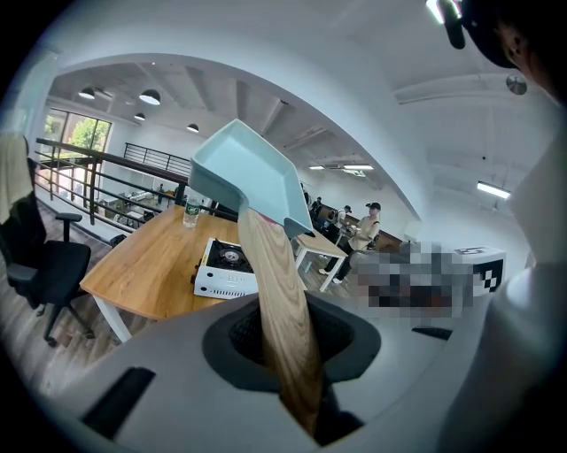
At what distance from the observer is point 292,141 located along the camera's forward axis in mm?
4902

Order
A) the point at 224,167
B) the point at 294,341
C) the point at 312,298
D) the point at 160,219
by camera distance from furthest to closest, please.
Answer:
the point at 160,219
the point at 224,167
the point at 312,298
the point at 294,341

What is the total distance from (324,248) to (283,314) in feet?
5.716

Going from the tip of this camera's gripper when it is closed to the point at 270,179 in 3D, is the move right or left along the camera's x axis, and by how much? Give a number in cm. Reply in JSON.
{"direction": "left", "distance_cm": 3.1}

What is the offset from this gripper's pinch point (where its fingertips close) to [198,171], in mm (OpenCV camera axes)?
(-89, -104, -1)

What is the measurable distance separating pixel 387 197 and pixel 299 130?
3.763 m

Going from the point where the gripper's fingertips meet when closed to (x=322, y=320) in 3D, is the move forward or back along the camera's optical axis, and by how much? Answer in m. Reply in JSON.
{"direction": "back", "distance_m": 0.036}

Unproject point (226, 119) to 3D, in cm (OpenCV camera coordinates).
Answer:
(-226.5, -417.5, 424.7)

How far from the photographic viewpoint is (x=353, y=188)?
15.680ft

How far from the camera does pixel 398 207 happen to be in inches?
131.33

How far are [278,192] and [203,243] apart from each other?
675mm

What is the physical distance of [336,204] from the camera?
5298mm

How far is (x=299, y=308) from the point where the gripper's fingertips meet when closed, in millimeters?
28

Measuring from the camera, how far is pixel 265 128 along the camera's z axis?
460.2 cm

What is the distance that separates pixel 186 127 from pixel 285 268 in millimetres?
6519

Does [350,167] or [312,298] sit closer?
[312,298]

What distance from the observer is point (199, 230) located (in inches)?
31.72

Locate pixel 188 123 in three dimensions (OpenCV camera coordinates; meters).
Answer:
(-3.672, -3.931, 3.751)

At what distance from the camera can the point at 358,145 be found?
4.522 feet

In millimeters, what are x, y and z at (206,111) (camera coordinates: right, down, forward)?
(-2951, -4402, 3783)

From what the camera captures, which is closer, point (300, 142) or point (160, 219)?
point (160, 219)

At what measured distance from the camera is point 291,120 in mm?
3663

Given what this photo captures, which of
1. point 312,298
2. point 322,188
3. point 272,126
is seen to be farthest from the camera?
point 322,188

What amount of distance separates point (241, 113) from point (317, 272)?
5.751 metres

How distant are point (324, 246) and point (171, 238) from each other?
167.9cm

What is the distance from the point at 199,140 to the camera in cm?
437.6

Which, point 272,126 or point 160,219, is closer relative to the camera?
point 160,219
